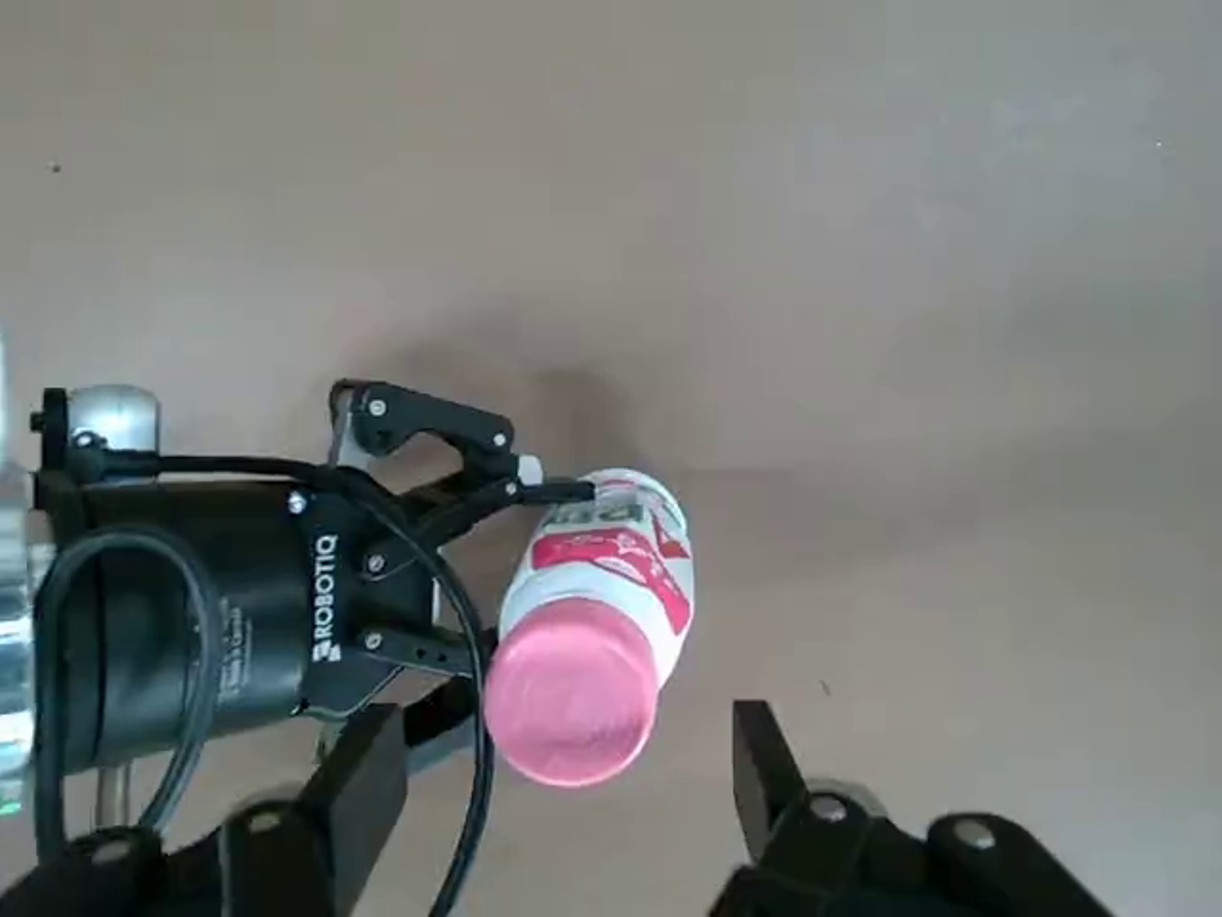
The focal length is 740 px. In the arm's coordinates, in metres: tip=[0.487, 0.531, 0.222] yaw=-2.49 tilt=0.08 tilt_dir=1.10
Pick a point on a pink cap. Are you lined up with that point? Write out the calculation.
Pink cap: pixel (569, 694)
Where the gripper would land: (579, 695)
Offset right in the image ≈ -0.002 m
Offset up in the image ≈ 0.000 m
Image right, in the arm's axes = (cos(yaw), sin(yaw)) = (cos(-2.49), sin(-2.49)) = (-0.795, -0.606)
Image up, in the arm's axes = (-sin(yaw), cos(yaw)) = (0.606, -0.795)
Move = offset right × image right + offset up × image up = -0.002 × (-0.795, -0.606) + 0.000 × (0.606, -0.795) = (0.002, 0.001) m
Target = tip + move = (0.487, 0.531) + (0.002, 0.001) = (0.489, 0.532) m
Distance to move = √(0.002² + 0.001²) = 0.002 m
Lined up (within 0.02 m)? 0.002 < 0.02, so yes
